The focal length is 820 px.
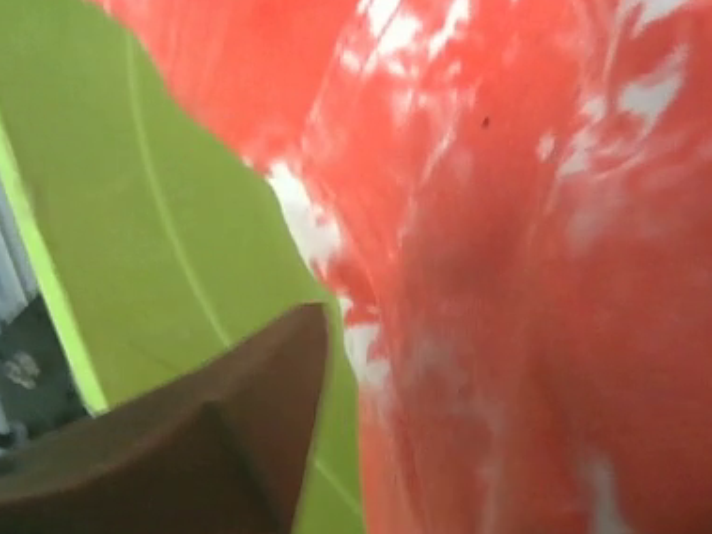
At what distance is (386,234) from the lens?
0.183 metres

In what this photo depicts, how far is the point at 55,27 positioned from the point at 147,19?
8.1cm

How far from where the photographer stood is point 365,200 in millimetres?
190

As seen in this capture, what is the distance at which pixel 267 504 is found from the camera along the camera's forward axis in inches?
5.03

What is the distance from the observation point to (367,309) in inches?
7.25

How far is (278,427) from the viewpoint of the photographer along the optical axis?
13.3 centimetres

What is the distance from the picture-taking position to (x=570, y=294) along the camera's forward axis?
10.8cm

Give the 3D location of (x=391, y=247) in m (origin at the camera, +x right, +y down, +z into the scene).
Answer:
(0.008, -0.004, 0.179)

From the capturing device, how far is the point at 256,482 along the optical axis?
0.122m

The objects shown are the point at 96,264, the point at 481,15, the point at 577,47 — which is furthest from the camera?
the point at 96,264

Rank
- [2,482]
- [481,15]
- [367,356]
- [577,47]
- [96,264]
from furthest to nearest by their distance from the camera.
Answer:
[96,264], [367,356], [481,15], [577,47], [2,482]

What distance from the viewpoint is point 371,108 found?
0.590 ft

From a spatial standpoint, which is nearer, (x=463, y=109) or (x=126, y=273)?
(x=463, y=109)

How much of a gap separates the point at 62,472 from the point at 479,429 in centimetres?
7.7

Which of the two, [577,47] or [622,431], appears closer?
[622,431]

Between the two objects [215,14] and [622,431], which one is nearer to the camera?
[622,431]

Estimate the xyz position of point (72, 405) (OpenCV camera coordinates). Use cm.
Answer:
(-12.0, 5.9, 38.8)

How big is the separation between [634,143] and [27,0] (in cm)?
21.9

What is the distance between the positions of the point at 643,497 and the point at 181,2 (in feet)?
0.481

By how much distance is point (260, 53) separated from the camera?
19.0 centimetres

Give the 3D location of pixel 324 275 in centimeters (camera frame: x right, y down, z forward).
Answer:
(-0.7, 0.2, 20.5)

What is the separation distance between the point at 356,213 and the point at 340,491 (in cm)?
9.2

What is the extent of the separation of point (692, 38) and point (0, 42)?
21.6 centimetres
